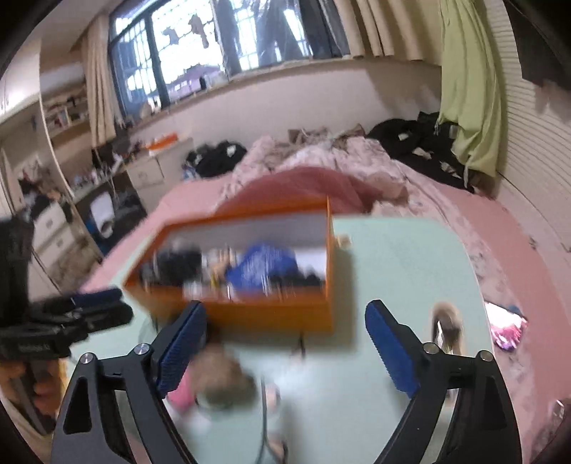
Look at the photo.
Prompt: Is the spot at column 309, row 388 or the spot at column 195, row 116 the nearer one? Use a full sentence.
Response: Checking the spot at column 309, row 388 against the spot at column 195, row 116, the one with less depth is the spot at column 309, row 388.

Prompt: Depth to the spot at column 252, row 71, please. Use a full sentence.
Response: The distance from the camera to the spot at column 252, row 71 is 43.7in.

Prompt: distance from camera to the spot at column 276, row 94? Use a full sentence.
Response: The spot at column 276, row 94 sits 45.5in from the camera.

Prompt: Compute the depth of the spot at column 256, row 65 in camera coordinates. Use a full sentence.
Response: The camera depth at the spot at column 256, row 65 is 44.1in.

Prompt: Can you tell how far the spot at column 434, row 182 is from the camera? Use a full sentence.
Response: Seen from the camera, the spot at column 434, row 182 lies at a depth of 32.9in.

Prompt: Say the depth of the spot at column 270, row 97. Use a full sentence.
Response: Along the camera's viewing axis, the spot at column 270, row 97 is 46.1in out.

